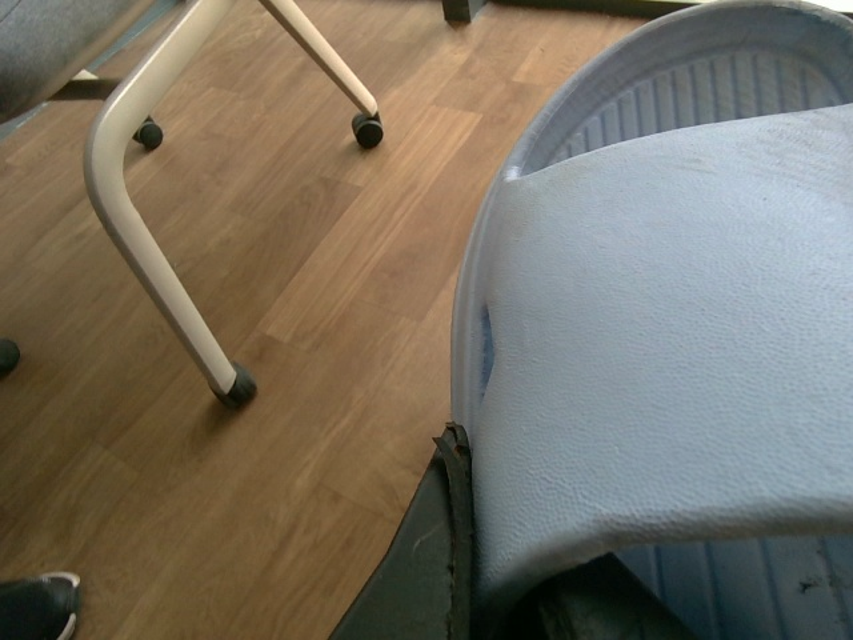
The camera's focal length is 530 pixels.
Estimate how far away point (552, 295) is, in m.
0.078
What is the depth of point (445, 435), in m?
0.086
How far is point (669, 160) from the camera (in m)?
0.085
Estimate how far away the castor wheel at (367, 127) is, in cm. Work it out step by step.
True size ≈ 5.2 cm
Edge pixels: (363, 114), (373, 147)
Size in the image = sqrt((373 - 363)^2 + (147 - 114)^2) = 34 px
Distance from the camera = focal length * true size / size in the image = 530 * 5.2 / 34 = 81.1 cm
